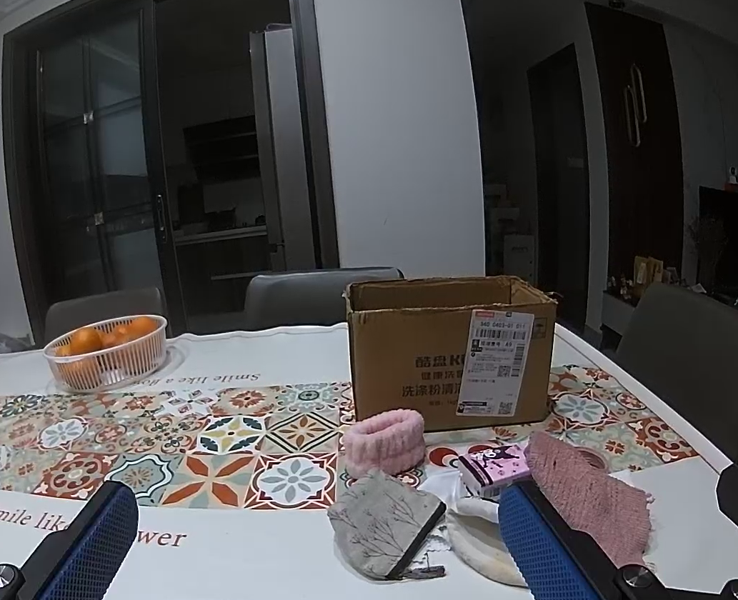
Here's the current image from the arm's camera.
Is the surface at (191,362) nearer to the camera than the surface at (75,302), or the other way round?

surface at (191,362)

What's the distance to the surface at (321,513) from the camera position (centimeters)? No need to be exact. Just the number.

36

need distance the surface at (168,593) to the surface at (321,513)
[centimeters] No need to be exact. Just the number.

15

Distance of the surface at (608,216) relative to the surface at (466,462) (centimeters)? No need to be exact. Just the number.

260

